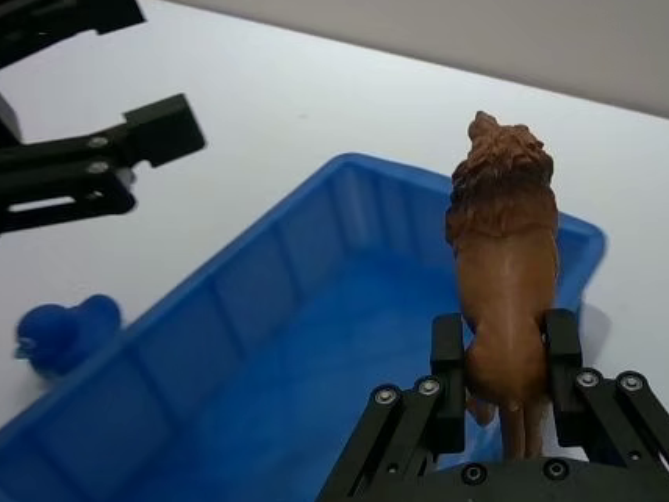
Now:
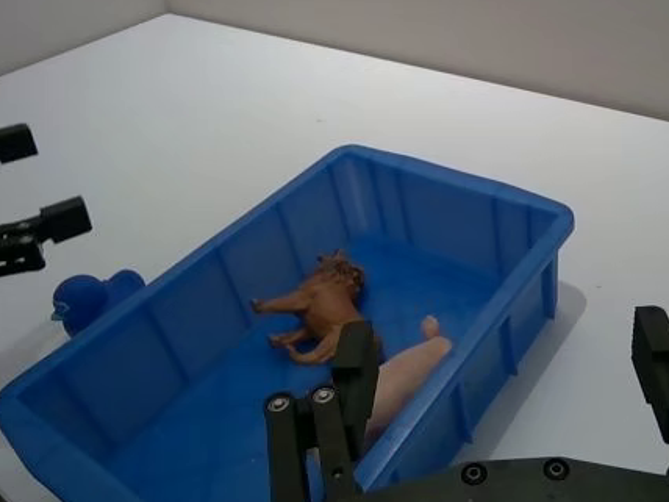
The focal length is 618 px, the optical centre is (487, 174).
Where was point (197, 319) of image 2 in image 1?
[188, 356]
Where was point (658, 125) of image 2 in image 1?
[667, 126]
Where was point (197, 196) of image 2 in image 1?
[173, 203]
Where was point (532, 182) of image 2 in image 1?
hidden
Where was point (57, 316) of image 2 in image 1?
[21, 353]
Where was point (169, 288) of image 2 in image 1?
[159, 324]
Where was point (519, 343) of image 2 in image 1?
hidden
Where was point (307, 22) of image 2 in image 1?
[283, 7]
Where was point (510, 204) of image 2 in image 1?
hidden
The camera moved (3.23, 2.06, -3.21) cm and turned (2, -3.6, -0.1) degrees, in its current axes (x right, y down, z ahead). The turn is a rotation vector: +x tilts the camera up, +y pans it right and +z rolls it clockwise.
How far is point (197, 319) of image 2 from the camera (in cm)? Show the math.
In image 1: (188, 356)
Lens distortion: small
Without the rotation = (188, 356) rotated by (-2, 3.6, 0.1) degrees = (231, 374)
Shift in y = 374 - 319 = 55 px
Pixels from centre = 374 - 174 = 200 px
Depth = (focal length * move down - pixels from centre * move ahead) / shift = (618 * 2.06 - 200 * (-3.21)) / 55 = (1273.08 - (-642)) / 55 = 1915.08 / 55 = 34.8 cm
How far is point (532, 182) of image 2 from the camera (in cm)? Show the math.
In image 1: hidden, so can't triangulate
Depth by eye ≈ 49.0 cm
